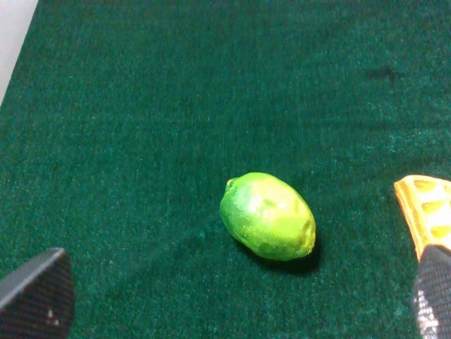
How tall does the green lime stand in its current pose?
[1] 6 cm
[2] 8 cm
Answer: [1] 6 cm
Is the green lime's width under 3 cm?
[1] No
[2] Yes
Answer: [1] No
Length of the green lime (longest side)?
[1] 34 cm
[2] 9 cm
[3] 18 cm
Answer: [2] 9 cm
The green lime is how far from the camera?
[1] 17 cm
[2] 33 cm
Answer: [2] 33 cm
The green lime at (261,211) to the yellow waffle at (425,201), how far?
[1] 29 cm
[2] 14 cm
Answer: [2] 14 cm
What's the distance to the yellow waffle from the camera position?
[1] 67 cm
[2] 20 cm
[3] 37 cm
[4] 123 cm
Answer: [3] 37 cm
